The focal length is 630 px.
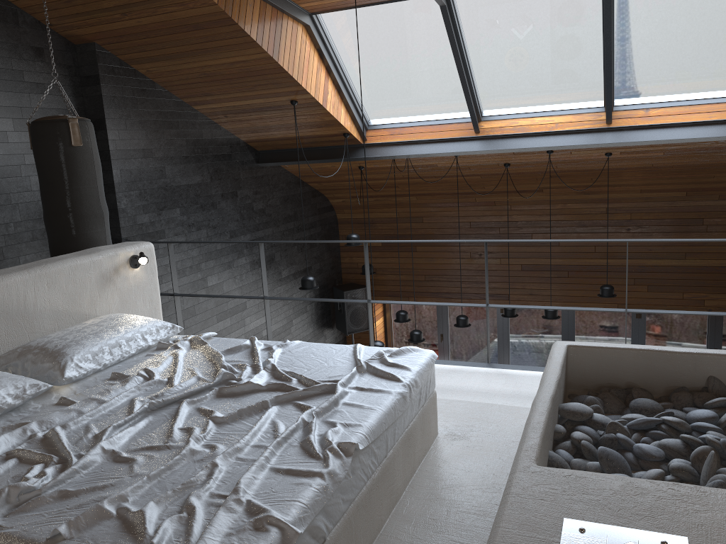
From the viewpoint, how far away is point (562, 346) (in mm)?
3112

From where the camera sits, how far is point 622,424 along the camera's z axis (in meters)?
2.57

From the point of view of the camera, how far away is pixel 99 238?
14.8ft

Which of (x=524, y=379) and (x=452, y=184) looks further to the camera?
(x=452, y=184)

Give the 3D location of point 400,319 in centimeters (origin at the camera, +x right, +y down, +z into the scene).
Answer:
(46, 60, 768)

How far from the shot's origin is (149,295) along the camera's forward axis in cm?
401

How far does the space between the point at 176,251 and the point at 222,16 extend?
97.0 inches

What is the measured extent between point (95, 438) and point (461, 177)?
21.3ft

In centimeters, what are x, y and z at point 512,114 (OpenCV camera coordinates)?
(157, -164, 659)

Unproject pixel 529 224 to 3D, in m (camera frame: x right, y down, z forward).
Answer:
(2.33, -0.65, 8.81)

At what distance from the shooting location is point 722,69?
5645mm

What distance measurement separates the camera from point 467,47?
598 centimetres

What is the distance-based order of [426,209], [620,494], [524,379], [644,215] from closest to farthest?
[620,494] < [524,379] < [644,215] < [426,209]

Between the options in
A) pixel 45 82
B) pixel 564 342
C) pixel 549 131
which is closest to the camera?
pixel 564 342

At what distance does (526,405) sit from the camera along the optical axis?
3846 millimetres

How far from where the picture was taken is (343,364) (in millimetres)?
2911

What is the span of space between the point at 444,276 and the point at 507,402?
5589 millimetres

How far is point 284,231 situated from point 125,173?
2.93 meters

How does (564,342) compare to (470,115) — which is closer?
(564,342)

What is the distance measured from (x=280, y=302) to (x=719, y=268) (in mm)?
5669

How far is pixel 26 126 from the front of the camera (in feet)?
16.1

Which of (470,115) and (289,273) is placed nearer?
(470,115)

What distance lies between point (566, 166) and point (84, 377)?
237 inches
